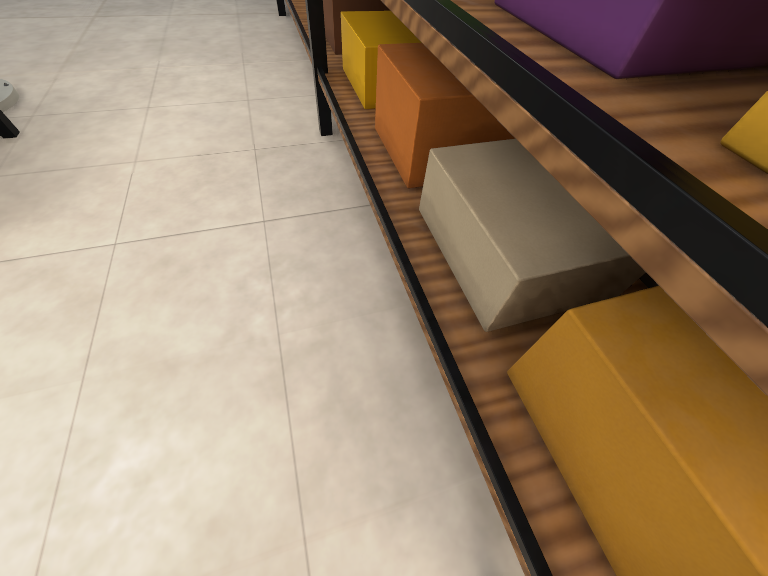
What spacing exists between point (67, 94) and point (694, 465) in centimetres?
323.1

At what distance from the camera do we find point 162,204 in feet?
4.87

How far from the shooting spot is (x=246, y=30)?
9.370 feet

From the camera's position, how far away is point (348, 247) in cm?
139.5

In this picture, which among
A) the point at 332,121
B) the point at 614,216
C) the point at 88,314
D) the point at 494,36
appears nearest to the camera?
the point at 614,216

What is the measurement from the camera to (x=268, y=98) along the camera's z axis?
2.14 meters

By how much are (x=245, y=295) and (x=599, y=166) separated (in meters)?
1.19

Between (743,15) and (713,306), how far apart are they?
1.403ft

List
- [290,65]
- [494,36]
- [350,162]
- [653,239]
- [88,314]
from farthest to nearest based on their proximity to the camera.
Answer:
[290,65], [350,162], [88,314], [494,36], [653,239]

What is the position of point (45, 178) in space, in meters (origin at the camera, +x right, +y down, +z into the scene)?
(-1.639, -0.530, 1.544)

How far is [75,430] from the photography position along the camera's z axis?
918 millimetres

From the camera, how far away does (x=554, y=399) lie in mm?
600

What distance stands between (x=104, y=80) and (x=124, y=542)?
2.75 meters

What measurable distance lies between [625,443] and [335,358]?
81.3 cm

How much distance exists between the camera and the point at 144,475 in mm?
865

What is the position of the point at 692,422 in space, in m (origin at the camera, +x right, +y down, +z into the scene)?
(0.411, 0.179, 0.425)

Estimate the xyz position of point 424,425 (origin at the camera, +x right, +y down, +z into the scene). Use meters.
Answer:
(0.125, 0.423, 0.982)

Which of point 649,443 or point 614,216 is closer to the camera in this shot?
point 614,216

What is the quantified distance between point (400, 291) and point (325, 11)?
1.72 m

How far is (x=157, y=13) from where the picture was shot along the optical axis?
117.28 inches

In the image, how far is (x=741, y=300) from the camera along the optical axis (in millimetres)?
198

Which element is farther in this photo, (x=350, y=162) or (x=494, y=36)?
(x=350, y=162)

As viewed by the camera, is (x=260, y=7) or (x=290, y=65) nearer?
(x=290, y=65)
